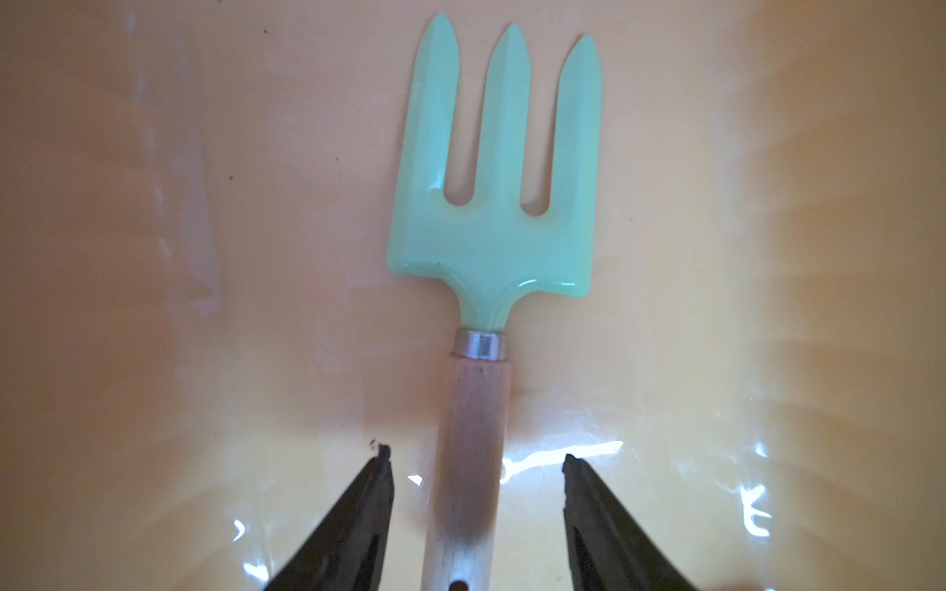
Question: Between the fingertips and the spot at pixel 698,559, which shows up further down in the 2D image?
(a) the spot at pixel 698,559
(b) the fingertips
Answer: a

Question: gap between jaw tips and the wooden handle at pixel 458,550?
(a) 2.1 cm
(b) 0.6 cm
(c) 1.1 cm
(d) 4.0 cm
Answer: a

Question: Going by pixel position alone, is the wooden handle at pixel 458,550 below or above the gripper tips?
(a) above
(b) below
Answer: b

